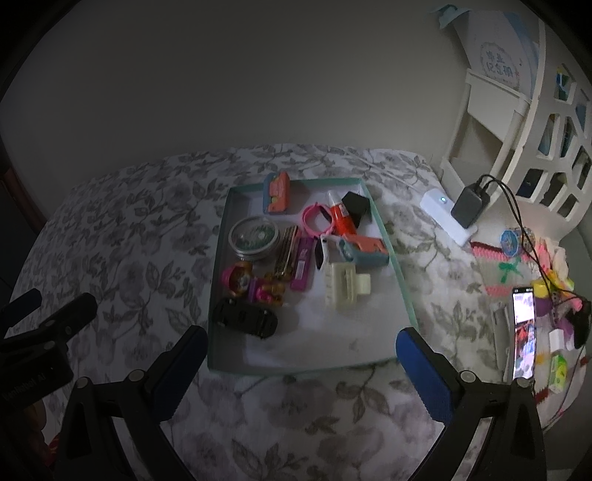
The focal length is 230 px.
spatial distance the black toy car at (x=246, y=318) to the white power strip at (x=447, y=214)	35 cm
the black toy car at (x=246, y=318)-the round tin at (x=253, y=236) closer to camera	the black toy car
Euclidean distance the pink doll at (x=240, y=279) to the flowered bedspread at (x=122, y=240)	30 cm
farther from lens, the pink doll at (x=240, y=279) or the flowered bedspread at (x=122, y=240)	the flowered bedspread
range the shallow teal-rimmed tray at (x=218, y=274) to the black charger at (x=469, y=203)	38 cm
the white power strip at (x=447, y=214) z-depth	32 cm
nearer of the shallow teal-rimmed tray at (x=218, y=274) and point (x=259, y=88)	the shallow teal-rimmed tray at (x=218, y=274)
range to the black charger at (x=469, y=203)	27 cm
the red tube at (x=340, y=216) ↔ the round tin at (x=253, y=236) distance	12 cm
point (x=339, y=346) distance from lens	24 cm
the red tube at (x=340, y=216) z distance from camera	30 cm
